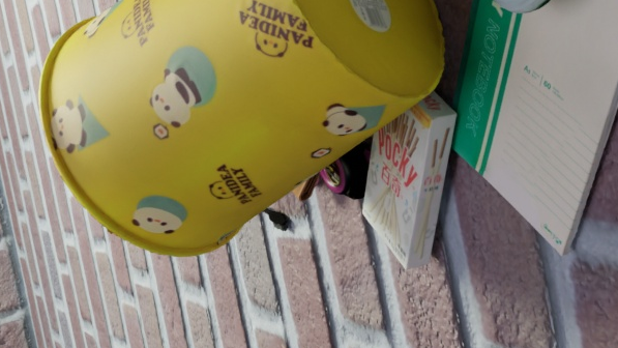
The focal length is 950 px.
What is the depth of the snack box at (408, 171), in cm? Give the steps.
Endpoints: (436, 94), (405, 269)
Real size ≈ 15.0 cm
Apparent size = sqrt((436 - 405)^2 + (269 - 94)^2) = 178 px
Depth = focal length * real size / apparent size = 950 * 15.0 / 178 = 80.1 cm
